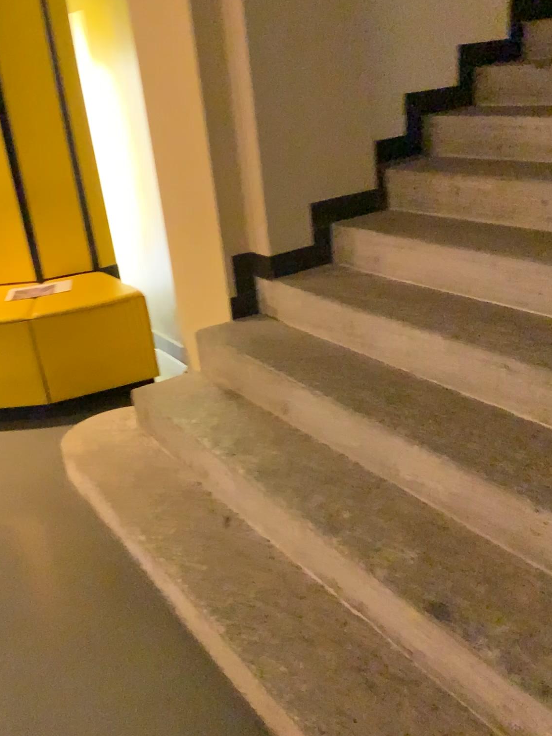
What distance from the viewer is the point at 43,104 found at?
3.69 metres

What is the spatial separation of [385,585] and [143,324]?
2.18 meters

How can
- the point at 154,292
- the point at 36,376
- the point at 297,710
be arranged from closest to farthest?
1. the point at 297,710
2. the point at 36,376
3. the point at 154,292

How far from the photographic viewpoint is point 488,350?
7.01 ft

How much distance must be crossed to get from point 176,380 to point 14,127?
1.63 meters

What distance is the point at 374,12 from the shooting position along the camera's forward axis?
3146 mm

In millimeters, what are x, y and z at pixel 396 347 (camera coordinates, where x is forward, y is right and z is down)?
(2453, 376, -65)

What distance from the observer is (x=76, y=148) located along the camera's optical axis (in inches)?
150

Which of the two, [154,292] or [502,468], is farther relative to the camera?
[154,292]

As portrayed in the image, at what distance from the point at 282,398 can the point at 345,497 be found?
54 cm

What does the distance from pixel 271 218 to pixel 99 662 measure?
5.61 ft

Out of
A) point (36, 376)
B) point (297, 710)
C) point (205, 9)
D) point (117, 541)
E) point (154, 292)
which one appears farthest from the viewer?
point (154, 292)

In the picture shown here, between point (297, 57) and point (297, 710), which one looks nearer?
point (297, 710)

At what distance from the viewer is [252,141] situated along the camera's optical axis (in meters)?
2.87

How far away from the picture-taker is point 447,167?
10.1 feet

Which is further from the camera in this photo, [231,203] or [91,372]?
[91,372]

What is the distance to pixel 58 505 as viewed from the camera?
9.17 ft

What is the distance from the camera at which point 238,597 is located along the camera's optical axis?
6.52 ft

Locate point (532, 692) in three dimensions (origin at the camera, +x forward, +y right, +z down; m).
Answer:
(1.40, 0.46, 0.58)

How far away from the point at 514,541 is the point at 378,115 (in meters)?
2.06

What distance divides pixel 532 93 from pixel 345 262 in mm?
1047

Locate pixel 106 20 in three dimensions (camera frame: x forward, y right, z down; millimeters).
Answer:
(3729, -811, -1660)

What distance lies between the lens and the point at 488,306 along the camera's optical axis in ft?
7.97
